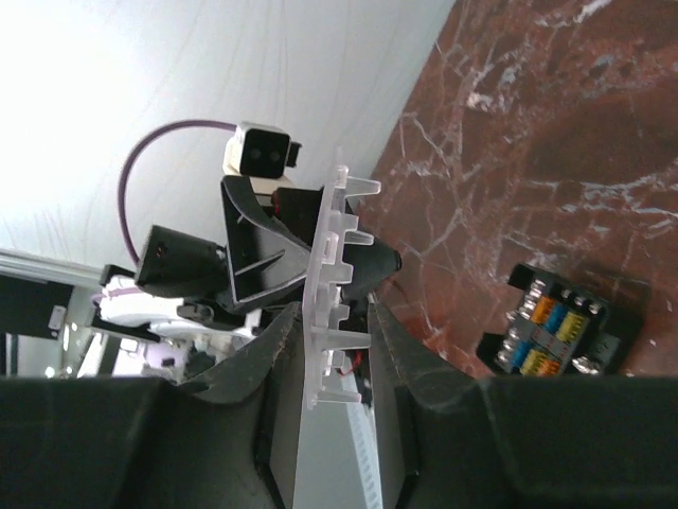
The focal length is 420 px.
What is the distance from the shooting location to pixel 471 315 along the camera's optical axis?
40.1 centimetres

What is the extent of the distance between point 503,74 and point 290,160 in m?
0.260

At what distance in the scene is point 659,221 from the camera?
259 mm

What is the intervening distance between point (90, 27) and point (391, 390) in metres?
0.722

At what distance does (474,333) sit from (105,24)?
649 millimetres

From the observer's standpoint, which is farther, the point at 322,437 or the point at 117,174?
the point at 117,174

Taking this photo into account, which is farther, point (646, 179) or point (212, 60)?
point (212, 60)

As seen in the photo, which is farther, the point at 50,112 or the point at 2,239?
the point at 2,239

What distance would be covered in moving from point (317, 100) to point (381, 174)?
0.168 metres

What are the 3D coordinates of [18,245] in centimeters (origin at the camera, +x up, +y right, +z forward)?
(2.3, -60.1, 76.3)

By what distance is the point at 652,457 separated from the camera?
0.097ft

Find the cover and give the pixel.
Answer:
(328,286)

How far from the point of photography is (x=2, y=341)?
890 millimetres

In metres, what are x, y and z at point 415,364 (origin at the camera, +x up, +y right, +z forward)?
(-0.022, 0.015, 0.086)

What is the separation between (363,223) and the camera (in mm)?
715

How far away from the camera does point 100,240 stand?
78.7 cm

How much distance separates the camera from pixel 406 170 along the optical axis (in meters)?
0.612

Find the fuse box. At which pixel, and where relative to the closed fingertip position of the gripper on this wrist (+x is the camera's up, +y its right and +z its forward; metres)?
(561,329), offset (-0.028, 0.149, 0.119)

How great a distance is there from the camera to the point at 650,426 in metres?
0.031
